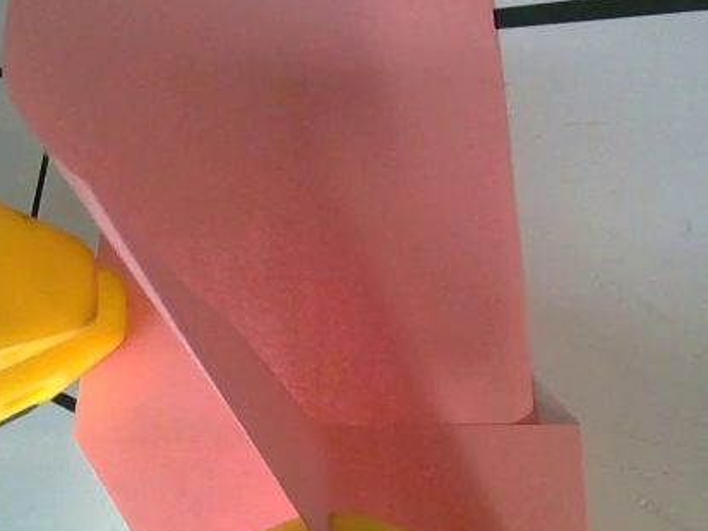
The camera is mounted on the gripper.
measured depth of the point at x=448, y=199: 0.13 metres
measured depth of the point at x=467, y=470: 0.11 metres
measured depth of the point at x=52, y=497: 0.18 metres
